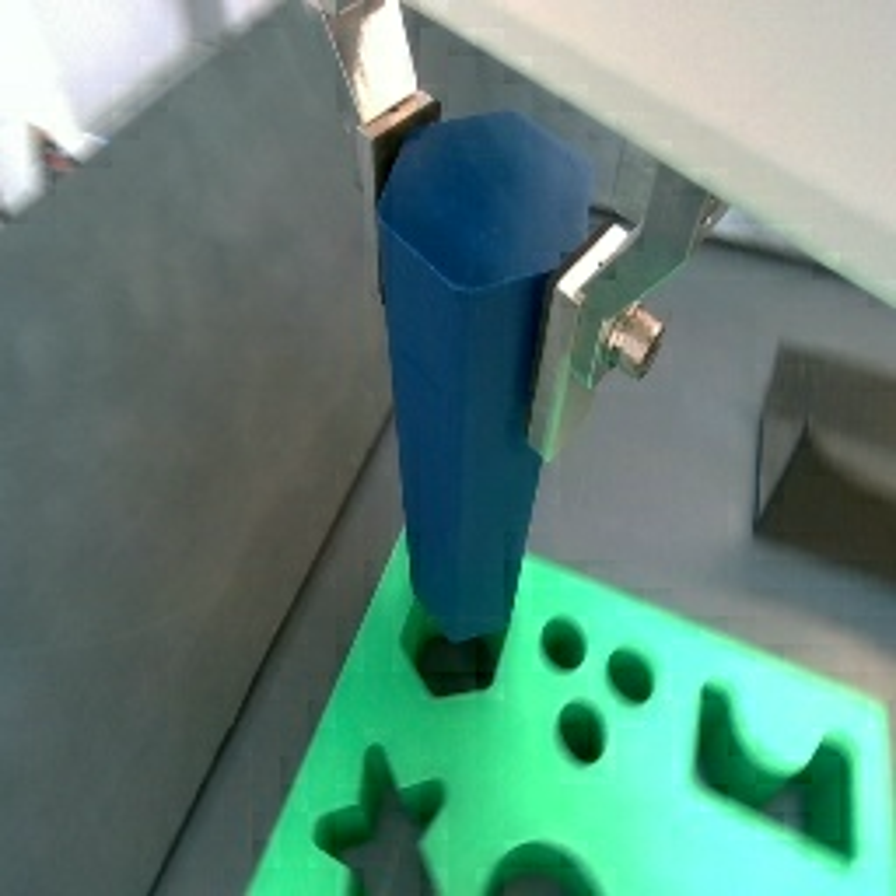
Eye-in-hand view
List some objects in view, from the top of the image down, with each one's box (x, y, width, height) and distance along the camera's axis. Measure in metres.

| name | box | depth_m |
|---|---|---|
| dark gray block | [0, 7, 388, 889] | 0.305 |
| dark gray block | [756, 346, 140, 238] | 0.362 |
| green shape sorter board | [252, 542, 644, 354] | 0.239 |

